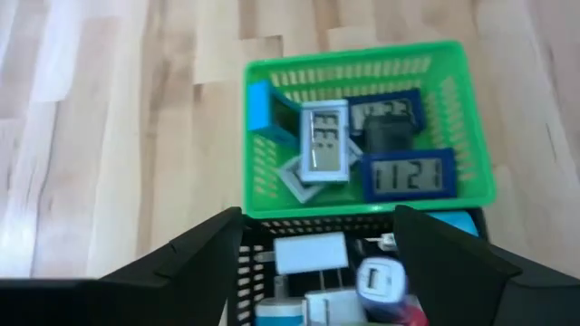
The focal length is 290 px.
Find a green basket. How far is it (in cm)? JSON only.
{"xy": [335, 75], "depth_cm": 22.2}
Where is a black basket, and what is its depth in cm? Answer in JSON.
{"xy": [252, 289], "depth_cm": 19.9}
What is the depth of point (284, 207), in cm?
22.2
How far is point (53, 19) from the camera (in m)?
0.323
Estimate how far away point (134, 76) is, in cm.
29.1
